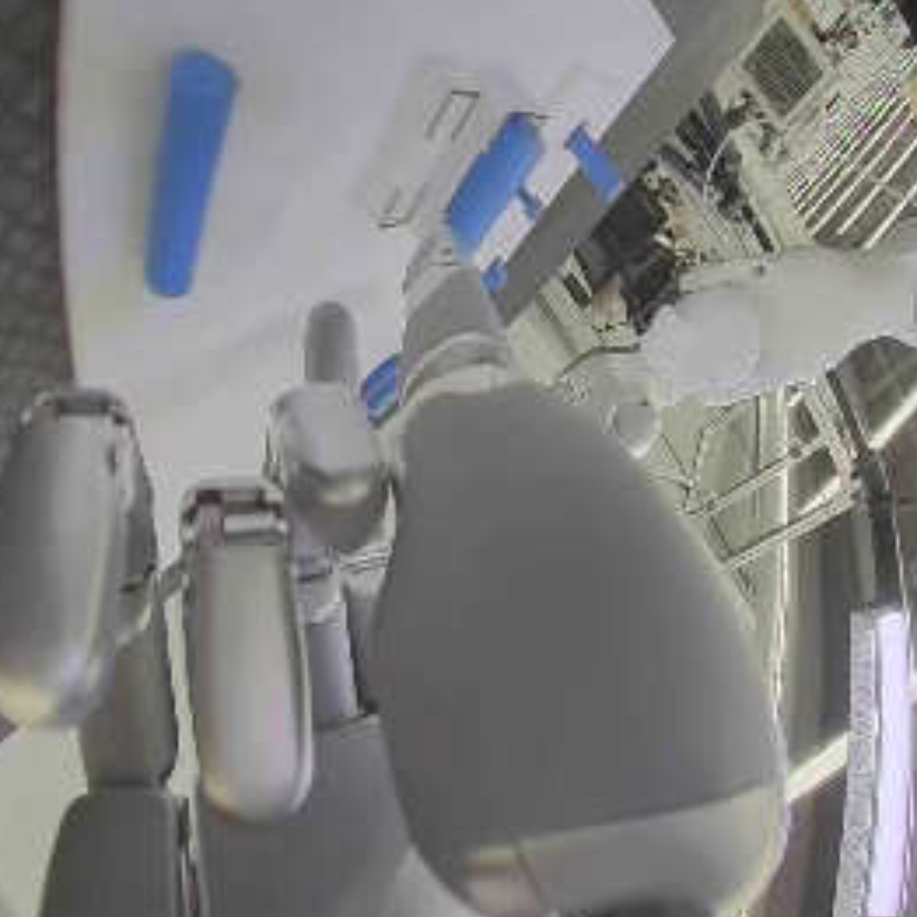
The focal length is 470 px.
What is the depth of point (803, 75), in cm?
162.8
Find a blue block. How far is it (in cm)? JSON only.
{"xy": [197, 85], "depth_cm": 7.0}
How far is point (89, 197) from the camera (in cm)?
8.2
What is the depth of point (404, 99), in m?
0.138
